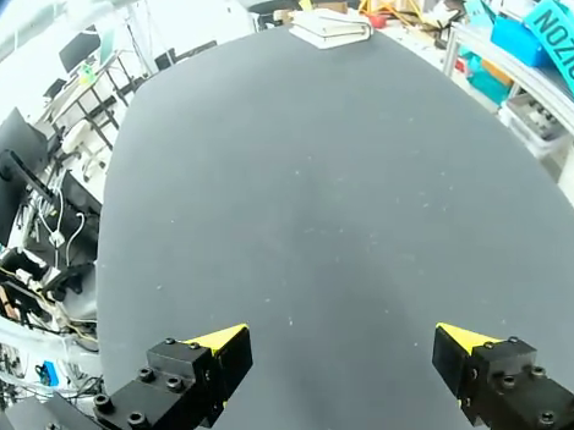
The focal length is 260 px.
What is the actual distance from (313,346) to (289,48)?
61.8 centimetres

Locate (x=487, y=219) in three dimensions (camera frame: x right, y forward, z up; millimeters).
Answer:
(226, 231, -1)

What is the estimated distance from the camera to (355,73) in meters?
0.425

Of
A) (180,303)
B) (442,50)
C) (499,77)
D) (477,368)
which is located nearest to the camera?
(477,368)

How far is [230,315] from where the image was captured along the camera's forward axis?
0.239 m

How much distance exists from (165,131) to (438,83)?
52.0 centimetres

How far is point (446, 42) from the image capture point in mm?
1724

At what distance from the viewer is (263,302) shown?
0.786 feet

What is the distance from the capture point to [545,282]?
0.173 meters

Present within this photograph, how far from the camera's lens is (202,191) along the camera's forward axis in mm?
332

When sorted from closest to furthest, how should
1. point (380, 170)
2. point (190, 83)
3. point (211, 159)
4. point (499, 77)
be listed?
point (380, 170)
point (211, 159)
point (190, 83)
point (499, 77)

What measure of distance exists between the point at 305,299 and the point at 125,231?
0.930 ft

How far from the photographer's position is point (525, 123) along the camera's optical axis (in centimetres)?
71.6

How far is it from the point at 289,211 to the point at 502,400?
261mm

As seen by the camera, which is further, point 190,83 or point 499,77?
point 499,77

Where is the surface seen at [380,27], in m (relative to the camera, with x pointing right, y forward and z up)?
(0.951, 2.357, 2.285)

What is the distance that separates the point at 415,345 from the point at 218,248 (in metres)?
0.224

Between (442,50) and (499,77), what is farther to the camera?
(442,50)

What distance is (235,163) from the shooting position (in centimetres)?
34.6

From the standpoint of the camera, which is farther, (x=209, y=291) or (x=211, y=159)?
(x=211, y=159)

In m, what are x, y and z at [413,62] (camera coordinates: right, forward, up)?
(0.246, 0.434, 0.333)

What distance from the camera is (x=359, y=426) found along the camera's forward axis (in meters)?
0.161

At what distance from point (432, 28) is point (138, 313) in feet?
9.956
